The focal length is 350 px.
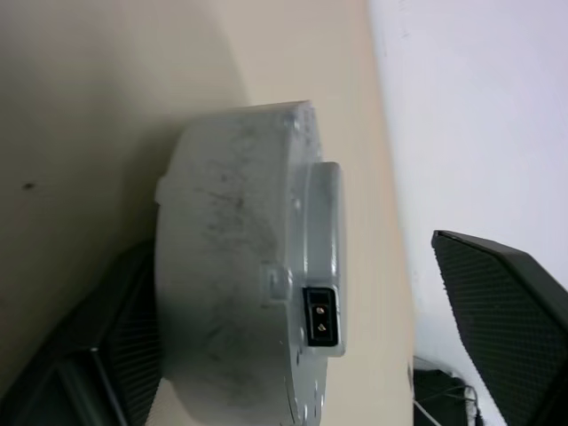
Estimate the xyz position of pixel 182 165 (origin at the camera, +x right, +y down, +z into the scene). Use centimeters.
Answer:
(-2.2, -1.1, 7.4)

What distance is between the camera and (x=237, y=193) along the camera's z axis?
7.1 cm

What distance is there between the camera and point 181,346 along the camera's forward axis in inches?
2.80

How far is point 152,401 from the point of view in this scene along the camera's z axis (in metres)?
0.071

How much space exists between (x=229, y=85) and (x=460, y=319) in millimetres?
107

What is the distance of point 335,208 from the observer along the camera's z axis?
0.083 metres

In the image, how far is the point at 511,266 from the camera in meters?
0.068

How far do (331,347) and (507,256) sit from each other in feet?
0.146

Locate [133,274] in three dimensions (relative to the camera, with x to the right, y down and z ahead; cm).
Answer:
(-3.0, 1.2, 6.9)

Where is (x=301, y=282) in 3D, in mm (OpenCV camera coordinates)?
(4, 14, 74)

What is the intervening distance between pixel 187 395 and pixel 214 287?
29mm

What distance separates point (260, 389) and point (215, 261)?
29 millimetres

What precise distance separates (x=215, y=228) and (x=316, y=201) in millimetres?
26

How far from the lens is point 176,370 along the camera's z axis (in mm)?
74

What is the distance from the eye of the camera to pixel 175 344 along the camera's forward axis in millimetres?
71

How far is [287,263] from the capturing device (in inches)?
2.66

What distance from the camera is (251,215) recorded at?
0.227 ft

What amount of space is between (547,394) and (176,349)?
7.0 cm
